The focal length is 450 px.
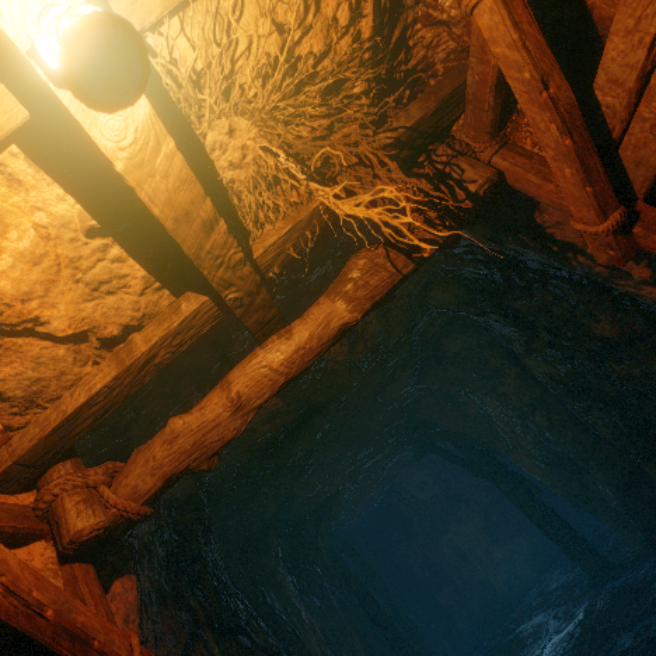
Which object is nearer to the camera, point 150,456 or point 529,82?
point 529,82

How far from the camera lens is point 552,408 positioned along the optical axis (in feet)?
23.1

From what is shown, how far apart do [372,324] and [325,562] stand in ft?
23.1

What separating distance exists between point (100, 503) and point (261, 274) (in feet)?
6.18

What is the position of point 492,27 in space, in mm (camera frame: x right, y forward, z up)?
(851, 2442, 1587)

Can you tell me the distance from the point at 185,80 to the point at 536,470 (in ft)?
31.0

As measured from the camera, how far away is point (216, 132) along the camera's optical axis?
2.48m

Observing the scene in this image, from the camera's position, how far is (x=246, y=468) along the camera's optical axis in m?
6.23

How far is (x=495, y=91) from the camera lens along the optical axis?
9.83 ft

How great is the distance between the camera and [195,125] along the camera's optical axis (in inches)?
92.1

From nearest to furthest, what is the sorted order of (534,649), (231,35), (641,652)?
1. (231,35)
2. (641,652)
3. (534,649)

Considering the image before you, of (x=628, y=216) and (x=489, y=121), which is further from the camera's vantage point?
(x=489, y=121)

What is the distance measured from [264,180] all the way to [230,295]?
30.4 inches

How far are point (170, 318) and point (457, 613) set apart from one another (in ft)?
49.3

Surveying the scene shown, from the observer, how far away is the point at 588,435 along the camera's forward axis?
676 cm

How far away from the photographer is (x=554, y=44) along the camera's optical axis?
2929 mm

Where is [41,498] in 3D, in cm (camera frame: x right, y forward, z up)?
(-189, 278, -112)

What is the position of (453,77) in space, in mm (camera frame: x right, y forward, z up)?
(863, 3244, 1768)

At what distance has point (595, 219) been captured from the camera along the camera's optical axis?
288 cm

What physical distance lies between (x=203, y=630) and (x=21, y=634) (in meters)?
2.56

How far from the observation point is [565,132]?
2620 mm

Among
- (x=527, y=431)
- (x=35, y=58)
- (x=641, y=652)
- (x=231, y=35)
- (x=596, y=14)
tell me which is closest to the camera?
(x=35, y=58)
